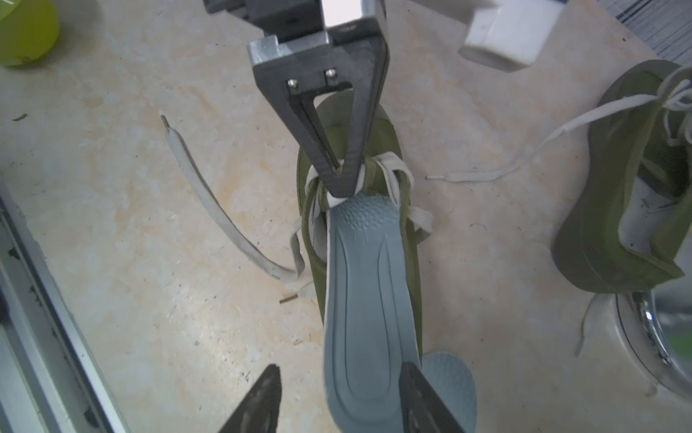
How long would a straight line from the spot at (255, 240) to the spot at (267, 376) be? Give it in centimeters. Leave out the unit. 16.6
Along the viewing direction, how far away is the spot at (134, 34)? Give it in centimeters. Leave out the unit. 28.1
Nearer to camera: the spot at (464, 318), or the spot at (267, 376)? spot at (267, 376)
